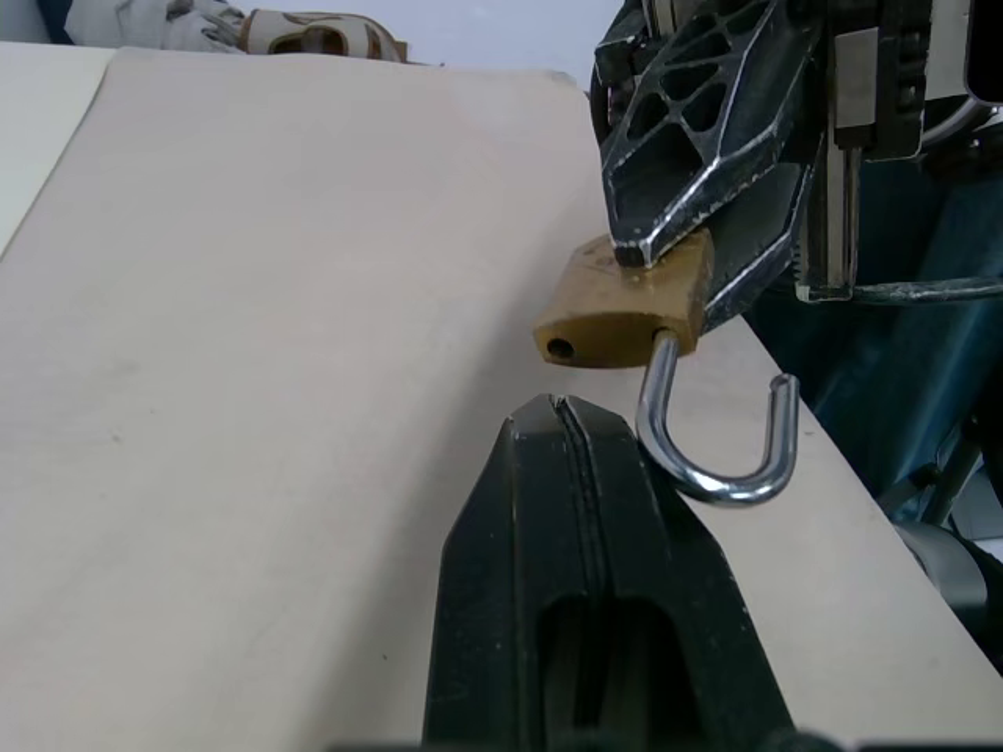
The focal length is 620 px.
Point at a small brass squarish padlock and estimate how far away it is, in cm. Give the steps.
Position in the image: (626, 310)
Edge pixels: (545, 307), (708, 294)
Span in pixels = sqrt((708 - 545)^2 + (307 - 294)^2) = 164 px
Physical span: about 2.3 cm
Depth = focal length * physical span / span in pixels = 620 * 2.3 / 164 = 8.7 cm
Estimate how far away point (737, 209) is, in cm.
10.4
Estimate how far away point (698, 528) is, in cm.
6.6
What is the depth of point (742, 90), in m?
0.09
